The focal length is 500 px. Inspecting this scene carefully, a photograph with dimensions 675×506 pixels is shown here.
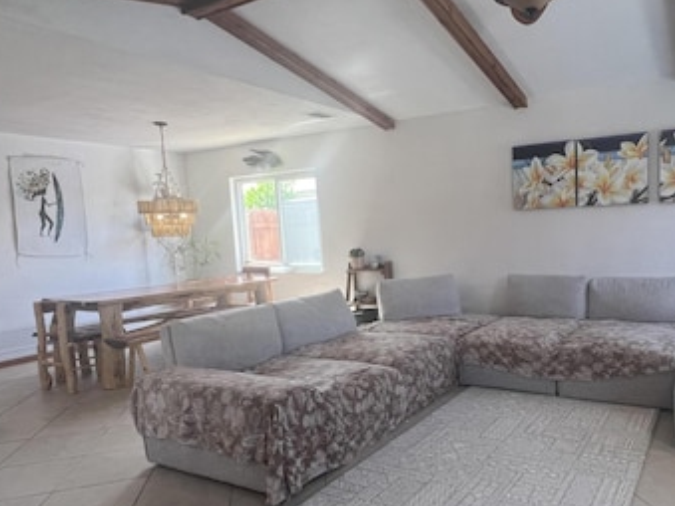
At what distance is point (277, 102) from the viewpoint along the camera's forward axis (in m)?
4.93

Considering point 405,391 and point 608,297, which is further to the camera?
point 608,297

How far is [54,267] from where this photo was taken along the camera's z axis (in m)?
6.47

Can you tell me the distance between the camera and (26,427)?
3963 mm

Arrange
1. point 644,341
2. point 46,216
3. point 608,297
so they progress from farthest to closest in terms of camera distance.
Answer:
point 46,216 → point 608,297 → point 644,341

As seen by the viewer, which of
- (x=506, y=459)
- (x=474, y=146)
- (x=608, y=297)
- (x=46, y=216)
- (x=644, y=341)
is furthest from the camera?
(x=46, y=216)

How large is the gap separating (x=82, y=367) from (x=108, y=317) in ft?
2.78

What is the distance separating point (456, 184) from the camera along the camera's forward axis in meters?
4.97

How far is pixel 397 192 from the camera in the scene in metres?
5.45

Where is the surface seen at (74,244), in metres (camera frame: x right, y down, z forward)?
(-2.88, -0.07, 6.61)

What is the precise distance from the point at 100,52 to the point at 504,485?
12.5 ft

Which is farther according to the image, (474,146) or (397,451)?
(474,146)

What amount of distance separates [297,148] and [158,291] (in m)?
2.29

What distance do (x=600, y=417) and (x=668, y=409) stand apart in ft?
1.59

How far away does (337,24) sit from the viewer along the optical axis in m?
3.73

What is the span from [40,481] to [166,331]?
38.5 inches

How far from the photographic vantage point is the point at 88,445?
348 cm

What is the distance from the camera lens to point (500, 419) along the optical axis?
2987mm

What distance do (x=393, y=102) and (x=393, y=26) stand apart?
4.25 ft

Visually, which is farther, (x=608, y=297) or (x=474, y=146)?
(x=474, y=146)

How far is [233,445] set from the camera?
2511mm

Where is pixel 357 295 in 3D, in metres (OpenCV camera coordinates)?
(0.29, 0.48, 5.54)

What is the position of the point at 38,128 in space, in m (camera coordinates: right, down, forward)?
(-2.88, -1.23, 5.95)
